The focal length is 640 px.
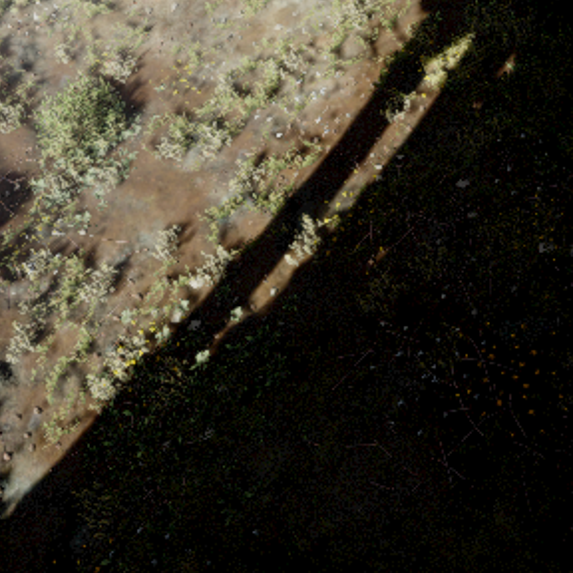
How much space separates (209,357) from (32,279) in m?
2.57

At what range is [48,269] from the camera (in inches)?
308

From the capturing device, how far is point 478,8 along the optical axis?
646cm

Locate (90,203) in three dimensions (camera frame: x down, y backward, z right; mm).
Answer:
(-1066, -8212, -2361)

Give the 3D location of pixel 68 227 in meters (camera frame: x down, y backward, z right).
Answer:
(-0.76, -8.16, -2.59)

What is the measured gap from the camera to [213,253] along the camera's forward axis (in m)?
6.97

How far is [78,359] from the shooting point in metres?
6.95

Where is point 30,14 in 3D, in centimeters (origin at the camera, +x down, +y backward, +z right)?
(-408, -975, -373)

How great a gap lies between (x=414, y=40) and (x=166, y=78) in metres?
3.48

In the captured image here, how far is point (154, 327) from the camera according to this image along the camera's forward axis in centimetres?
663

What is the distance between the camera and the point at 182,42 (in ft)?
29.1

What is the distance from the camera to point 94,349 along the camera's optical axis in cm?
703

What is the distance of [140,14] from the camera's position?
30.7 ft

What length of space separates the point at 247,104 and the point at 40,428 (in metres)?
4.13

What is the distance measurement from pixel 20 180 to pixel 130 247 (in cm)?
236

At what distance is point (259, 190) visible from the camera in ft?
22.7
